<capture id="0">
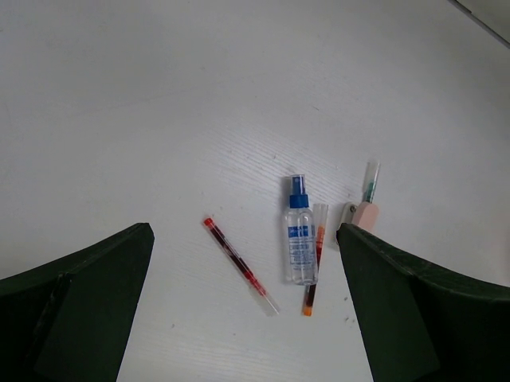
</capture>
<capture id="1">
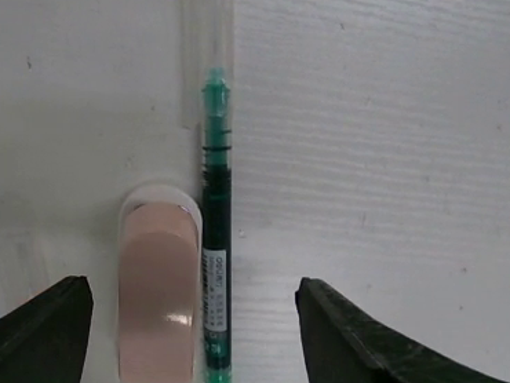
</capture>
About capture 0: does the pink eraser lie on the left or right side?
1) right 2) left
1)
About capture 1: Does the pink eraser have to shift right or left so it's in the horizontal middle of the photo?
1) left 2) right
2)
